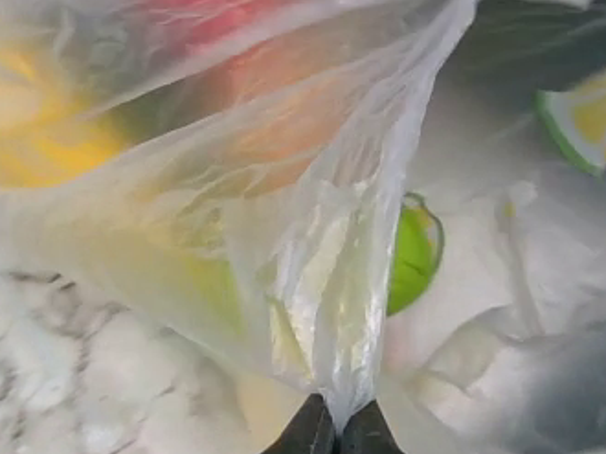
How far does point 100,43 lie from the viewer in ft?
1.094

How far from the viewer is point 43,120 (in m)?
0.328

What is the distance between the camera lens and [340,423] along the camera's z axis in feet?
0.387

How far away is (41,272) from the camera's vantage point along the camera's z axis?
351 mm

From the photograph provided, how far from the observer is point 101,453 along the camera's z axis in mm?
353

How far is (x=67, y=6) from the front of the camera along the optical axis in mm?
338

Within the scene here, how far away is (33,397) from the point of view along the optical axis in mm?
342

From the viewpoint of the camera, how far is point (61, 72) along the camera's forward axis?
1.092 ft

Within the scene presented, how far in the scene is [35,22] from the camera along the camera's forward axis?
0.339 metres
